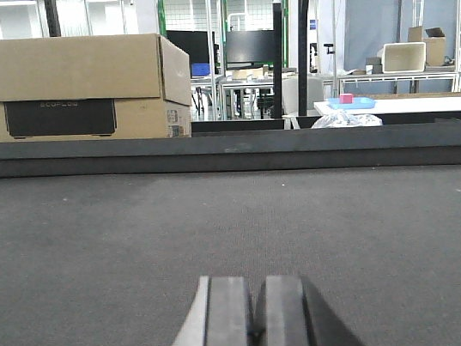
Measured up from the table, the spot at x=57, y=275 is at 0.0 cm.
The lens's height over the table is 24.6 cm.
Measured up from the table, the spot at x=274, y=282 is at 19.0 cm.
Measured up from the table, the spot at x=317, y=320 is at 18.9 cm.
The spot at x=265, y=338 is 18.8 cm above the table.
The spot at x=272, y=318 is 18.9 cm above the table.
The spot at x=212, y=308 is 19.0 cm above the table.
